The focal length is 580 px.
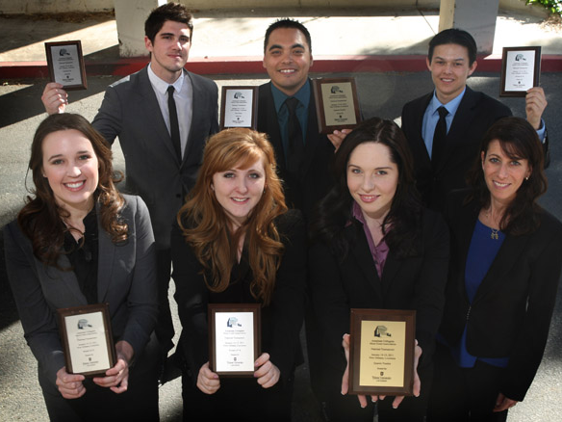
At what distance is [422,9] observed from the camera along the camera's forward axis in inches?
466

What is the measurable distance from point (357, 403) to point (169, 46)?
8.80 feet

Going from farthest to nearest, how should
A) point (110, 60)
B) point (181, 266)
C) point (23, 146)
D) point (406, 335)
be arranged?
point (110, 60)
point (23, 146)
point (181, 266)
point (406, 335)

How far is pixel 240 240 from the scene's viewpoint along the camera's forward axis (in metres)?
3.19

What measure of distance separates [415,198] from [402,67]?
654 cm

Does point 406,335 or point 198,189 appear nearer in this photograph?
point 406,335

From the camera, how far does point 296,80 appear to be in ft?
13.3

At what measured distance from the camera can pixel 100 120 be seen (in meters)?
4.05

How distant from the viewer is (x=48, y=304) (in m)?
3.12

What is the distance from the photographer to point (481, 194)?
3192 millimetres

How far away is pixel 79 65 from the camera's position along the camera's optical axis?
4164 millimetres

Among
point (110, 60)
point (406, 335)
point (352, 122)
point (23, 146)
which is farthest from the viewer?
point (110, 60)

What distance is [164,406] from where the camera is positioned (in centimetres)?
388

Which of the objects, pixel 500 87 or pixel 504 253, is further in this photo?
pixel 500 87

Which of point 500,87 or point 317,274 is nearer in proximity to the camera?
point 317,274

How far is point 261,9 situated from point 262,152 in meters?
9.60

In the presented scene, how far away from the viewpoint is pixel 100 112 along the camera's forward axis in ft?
13.5

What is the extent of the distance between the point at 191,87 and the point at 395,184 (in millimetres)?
1953

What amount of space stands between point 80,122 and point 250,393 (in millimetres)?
1693

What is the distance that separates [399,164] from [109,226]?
62.0 inches

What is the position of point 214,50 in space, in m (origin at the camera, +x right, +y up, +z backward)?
(-1.13, 2.71, -9.85)

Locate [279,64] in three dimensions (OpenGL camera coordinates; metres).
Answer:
(-0.01, 1.02, -4.06)

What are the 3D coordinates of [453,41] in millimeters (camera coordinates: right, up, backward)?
(1163, 1137, -3903)
